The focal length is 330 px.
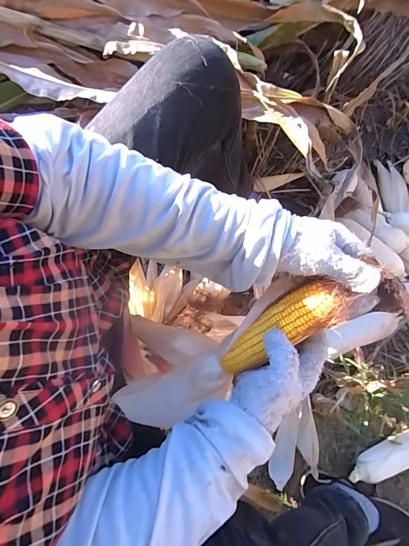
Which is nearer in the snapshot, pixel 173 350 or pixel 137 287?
pixel 173 350

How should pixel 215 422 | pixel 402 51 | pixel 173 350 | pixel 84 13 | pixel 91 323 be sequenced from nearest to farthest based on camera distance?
1. pixel 91 323
2. pixel 215 422
3. pixel 173 350
4. pixel 84 13
5. pixel 402 51

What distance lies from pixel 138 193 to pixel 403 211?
780mm

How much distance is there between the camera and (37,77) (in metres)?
0.636

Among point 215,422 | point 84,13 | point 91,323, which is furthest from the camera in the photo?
point 84,13

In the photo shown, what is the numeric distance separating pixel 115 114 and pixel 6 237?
0.237m

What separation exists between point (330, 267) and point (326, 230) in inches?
1.58

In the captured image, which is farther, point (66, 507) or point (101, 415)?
point (101, 415)

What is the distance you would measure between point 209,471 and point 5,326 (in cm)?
23.5

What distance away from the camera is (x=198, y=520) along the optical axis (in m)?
0.318

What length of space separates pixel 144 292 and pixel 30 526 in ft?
1.617

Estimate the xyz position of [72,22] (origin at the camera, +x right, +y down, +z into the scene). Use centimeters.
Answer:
(-25.2, -48.6, 63.8)

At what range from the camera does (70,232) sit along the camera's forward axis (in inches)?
13.25

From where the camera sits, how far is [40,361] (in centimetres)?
25.5

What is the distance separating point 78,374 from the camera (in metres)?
0.293

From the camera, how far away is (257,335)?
1.272 feet

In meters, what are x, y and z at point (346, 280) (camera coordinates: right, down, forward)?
(0.145, 0.006, 0.326)

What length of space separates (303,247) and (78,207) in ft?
0.735

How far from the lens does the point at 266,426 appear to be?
13.85 inches

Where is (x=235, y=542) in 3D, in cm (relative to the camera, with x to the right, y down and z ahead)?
(3.4, 26.8, 34.1)

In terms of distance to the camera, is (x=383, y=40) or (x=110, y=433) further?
(x=383, y=40)

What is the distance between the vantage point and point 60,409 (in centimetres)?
26.7

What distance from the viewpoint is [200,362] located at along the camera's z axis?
443 millimetres
